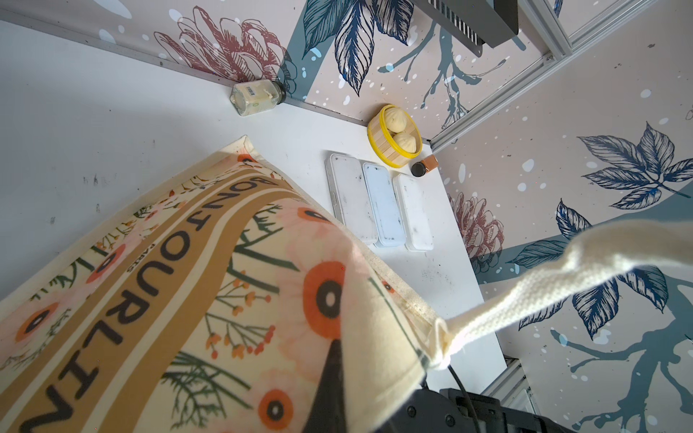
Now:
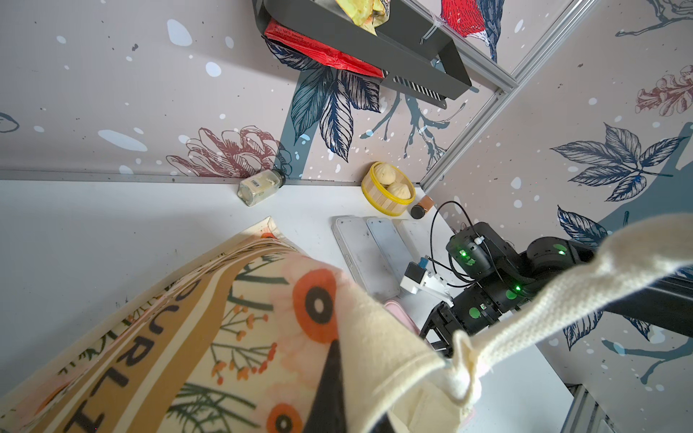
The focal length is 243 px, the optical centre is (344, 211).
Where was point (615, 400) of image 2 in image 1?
[542, 378]
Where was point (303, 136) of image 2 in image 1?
[314, 51]
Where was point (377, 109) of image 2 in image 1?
[404, 40]
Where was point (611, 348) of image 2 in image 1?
[556, 337]
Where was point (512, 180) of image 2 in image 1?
[525, 162]
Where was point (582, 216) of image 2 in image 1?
[580, 215]
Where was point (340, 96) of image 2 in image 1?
[365, 11]
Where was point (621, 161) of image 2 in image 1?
[645, 169]
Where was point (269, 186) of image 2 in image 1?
[266, 98]
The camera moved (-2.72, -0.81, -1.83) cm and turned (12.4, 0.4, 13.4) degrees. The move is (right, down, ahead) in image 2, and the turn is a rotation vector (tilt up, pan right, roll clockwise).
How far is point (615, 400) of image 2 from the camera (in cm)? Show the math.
In image 1: (542, 378)
Lens distortion: small, but non-square pixels can throw off triangulation
Depth by eye ≈ 63.0 cm
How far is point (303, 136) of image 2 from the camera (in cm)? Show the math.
In image 1: (314, 51)
Lens distortion: small, but non-square pixels can throw off triangulation
Depth by eye ≈ 60.2 cm
